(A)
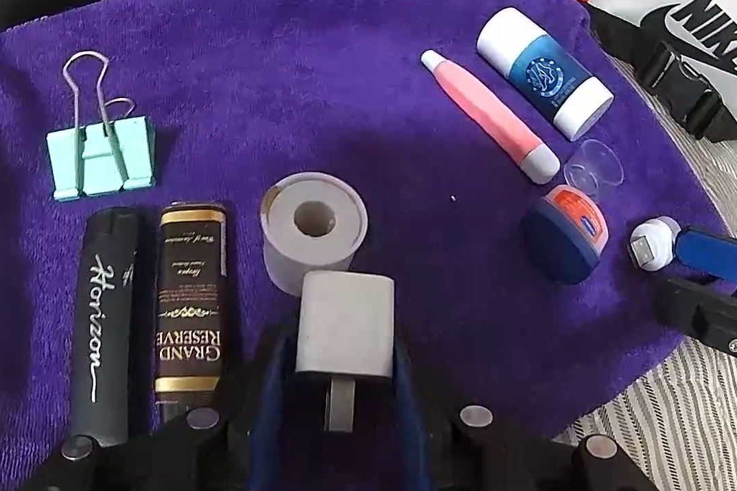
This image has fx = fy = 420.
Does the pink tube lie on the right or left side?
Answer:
right
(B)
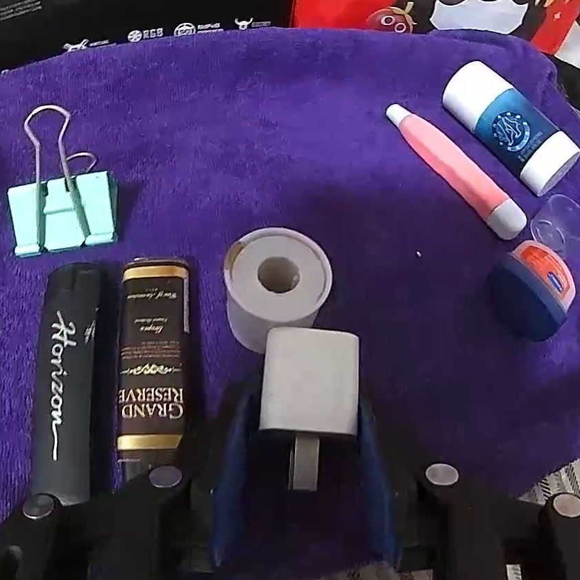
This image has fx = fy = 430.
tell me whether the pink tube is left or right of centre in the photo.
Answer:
right
